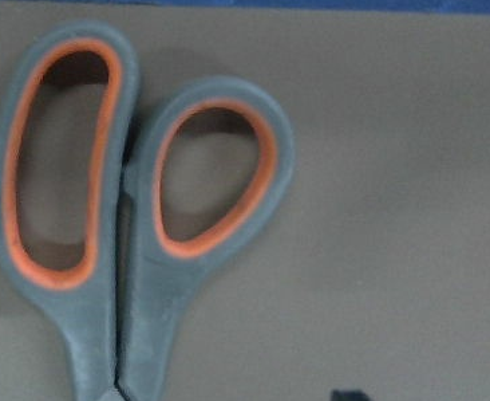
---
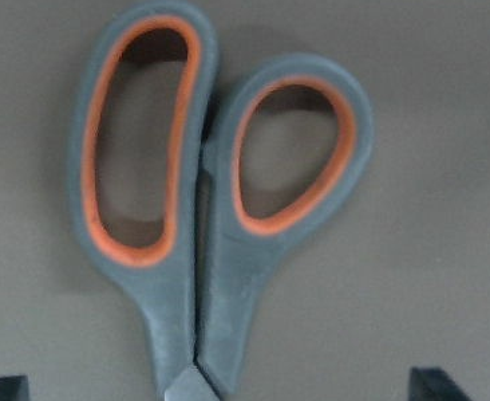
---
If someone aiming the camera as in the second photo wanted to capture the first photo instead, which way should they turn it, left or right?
right

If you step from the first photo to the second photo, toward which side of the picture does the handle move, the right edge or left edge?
right edge

